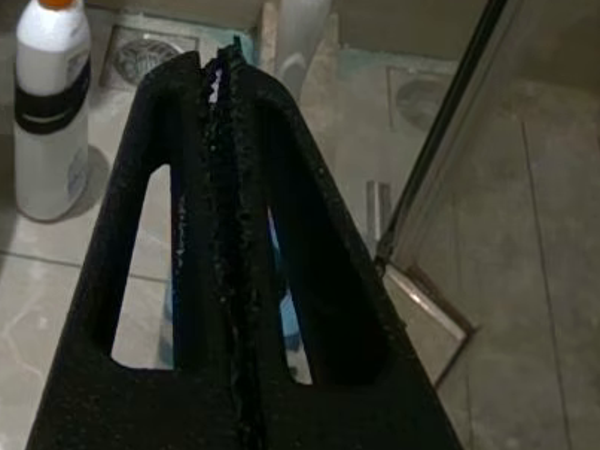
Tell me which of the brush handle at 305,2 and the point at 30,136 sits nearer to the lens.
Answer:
brush handle at 305,2
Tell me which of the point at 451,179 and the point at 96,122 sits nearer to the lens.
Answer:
point at 451,179
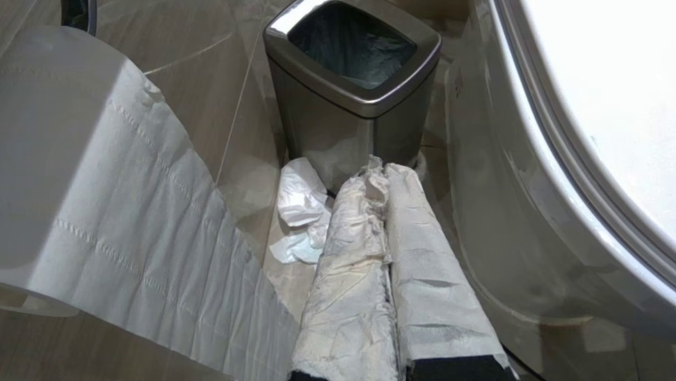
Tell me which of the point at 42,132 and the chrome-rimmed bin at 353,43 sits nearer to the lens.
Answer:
point at 42,132
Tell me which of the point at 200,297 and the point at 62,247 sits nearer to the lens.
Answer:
point at 62,247
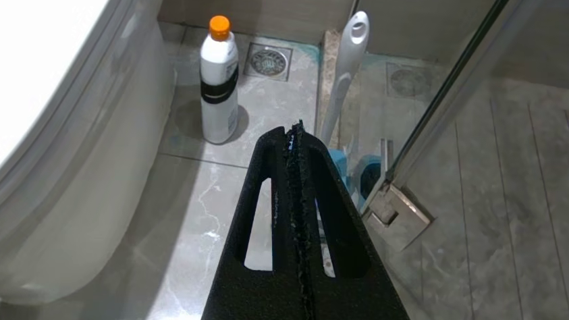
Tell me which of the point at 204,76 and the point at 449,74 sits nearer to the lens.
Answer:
point at 449,74
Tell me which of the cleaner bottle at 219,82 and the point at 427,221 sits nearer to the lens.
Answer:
point at 427,221
